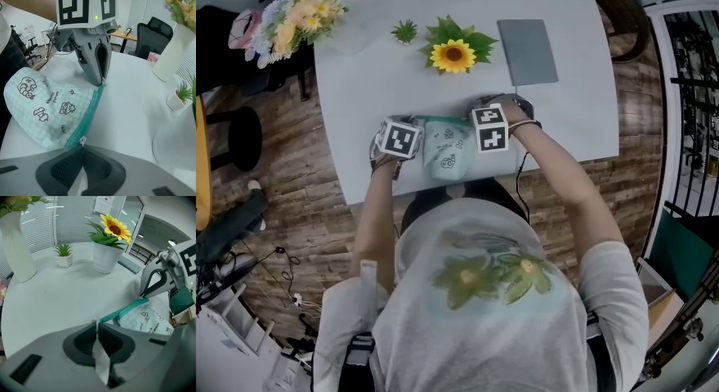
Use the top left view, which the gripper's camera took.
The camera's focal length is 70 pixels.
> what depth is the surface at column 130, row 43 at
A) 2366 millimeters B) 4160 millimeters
A
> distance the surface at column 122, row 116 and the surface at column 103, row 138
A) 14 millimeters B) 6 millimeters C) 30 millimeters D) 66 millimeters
D
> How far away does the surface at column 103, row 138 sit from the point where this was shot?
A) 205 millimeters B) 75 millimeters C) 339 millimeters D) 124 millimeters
D
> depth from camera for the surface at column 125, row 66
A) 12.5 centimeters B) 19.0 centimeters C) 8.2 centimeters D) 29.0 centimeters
D
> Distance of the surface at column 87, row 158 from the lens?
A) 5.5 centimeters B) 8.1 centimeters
B
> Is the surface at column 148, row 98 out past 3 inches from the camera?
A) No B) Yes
B
